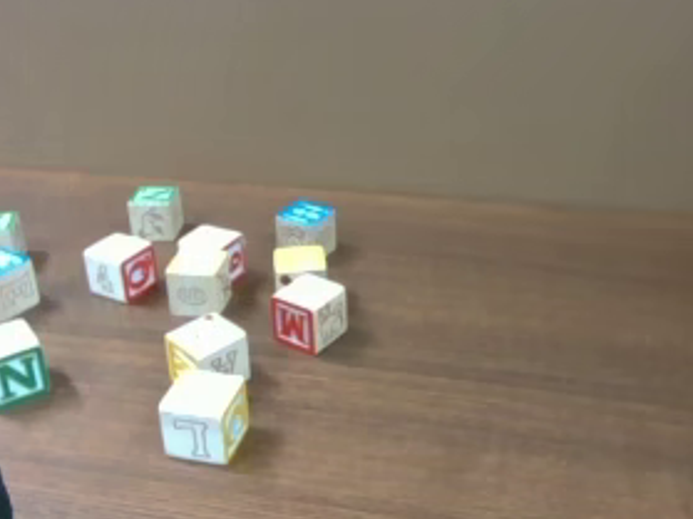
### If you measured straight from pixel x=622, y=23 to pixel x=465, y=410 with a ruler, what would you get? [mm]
Close to 317 millimeters.

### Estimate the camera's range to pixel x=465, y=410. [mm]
The camera is 403 millimeters from pixel x=465, y=410.

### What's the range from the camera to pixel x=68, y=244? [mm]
Its depth is about 581 millimeters.

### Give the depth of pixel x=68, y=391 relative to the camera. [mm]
Close to 428 millimeters.

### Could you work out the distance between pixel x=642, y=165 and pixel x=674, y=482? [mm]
309 millimeters or so.

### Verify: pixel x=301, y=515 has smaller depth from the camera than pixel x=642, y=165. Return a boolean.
True

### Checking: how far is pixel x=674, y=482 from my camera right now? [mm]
Somewhere near 354 millimeters.

